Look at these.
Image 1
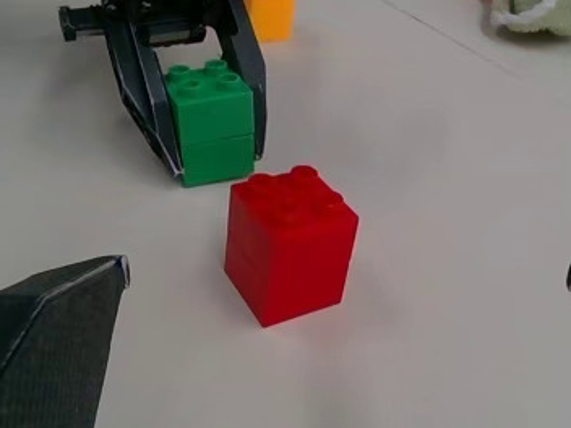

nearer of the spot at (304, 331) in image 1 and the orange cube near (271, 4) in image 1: spot at (304, 331) in image 1
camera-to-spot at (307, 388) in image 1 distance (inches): 8
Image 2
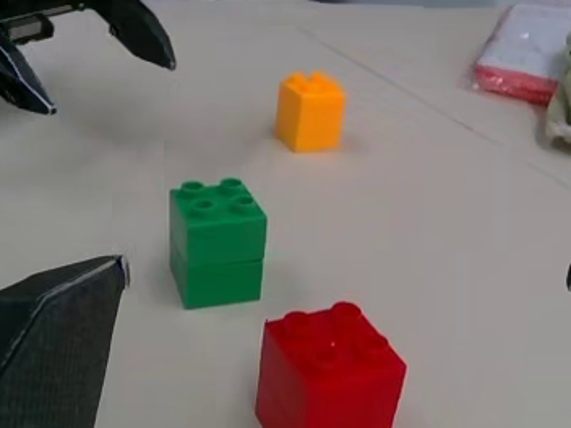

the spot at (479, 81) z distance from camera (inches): 22
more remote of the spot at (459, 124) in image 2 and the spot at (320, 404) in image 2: spot at (459, 124) in image 2
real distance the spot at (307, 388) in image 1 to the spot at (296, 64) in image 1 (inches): 9
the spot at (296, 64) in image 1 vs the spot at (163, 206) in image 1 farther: spot at (296, 64) in image 1
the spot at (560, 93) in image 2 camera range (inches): 20
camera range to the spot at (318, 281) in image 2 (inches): 11
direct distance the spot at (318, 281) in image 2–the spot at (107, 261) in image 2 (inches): 7
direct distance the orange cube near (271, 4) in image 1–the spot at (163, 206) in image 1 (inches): 7
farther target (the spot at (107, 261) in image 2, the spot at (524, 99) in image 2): spot at (524, 99) in image 2
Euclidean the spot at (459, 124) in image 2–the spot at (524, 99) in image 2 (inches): 4
